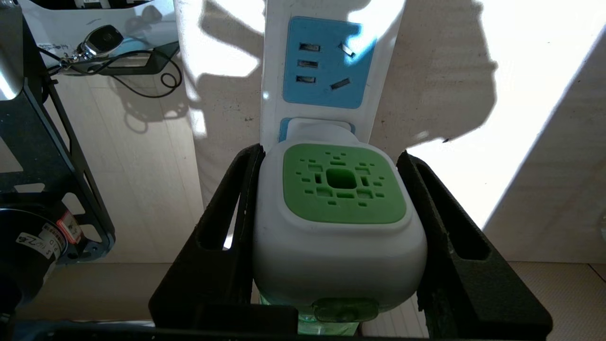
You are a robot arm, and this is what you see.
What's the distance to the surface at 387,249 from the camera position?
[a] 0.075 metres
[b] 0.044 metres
a
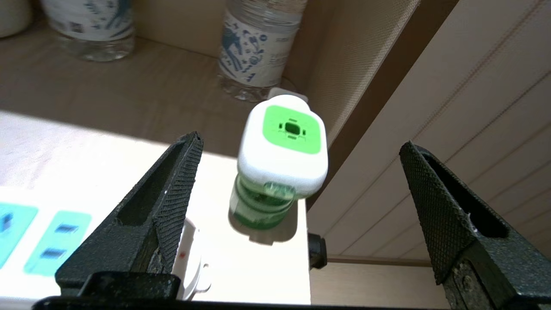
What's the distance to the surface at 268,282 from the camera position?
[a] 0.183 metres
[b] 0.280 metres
a
